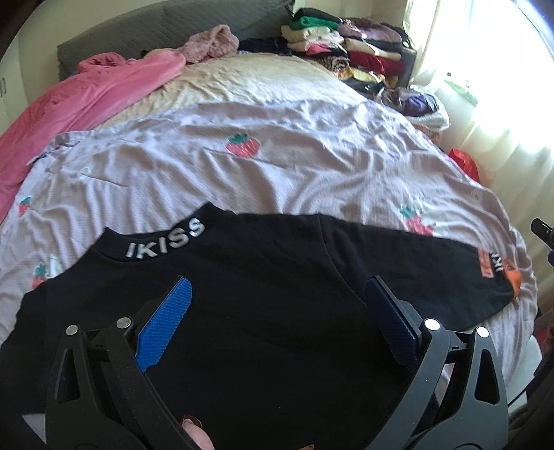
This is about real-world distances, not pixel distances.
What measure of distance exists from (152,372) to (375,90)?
177.4 cm

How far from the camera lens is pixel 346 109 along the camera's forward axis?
46.9 centimetres

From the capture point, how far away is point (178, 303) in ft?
0.310

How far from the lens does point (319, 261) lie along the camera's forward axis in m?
0.201

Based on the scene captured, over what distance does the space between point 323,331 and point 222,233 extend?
0.138m

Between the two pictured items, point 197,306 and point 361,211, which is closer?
point 197,306

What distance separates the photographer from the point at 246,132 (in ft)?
1.151

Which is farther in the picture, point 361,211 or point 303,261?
point 361,211

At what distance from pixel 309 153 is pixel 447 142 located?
1463 millimetres

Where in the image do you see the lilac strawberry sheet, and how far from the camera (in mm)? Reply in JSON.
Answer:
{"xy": [311, 172], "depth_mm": 297}

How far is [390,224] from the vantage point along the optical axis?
25.1 cm

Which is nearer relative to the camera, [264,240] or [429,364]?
[429,364]

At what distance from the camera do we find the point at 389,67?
114.0 centimetres

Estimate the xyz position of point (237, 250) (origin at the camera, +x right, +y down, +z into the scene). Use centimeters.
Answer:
(-3.9, 2.9, 20.6)

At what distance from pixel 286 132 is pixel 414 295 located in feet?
0.999

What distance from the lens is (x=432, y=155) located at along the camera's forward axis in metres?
0.339

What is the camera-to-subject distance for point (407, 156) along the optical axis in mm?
334

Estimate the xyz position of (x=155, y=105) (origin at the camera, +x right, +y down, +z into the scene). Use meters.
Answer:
(-0.378, -0.361, 0.518)
